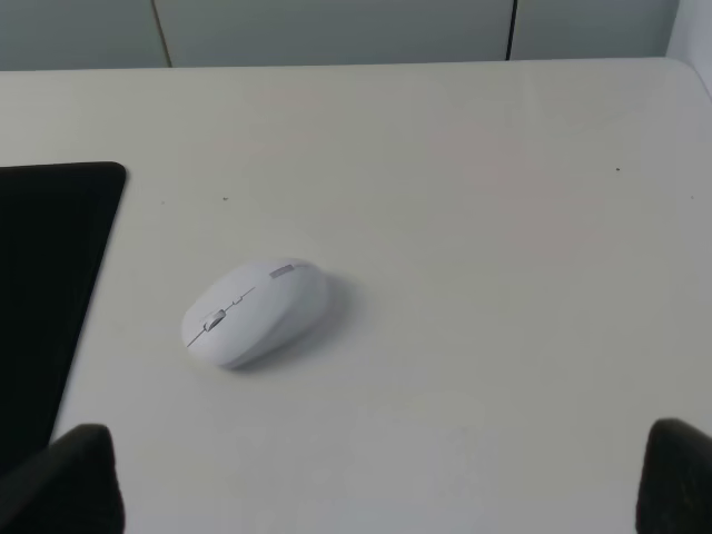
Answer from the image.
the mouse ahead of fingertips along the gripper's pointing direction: 28.5 centimetres
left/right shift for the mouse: 5.9 centimetres to the left
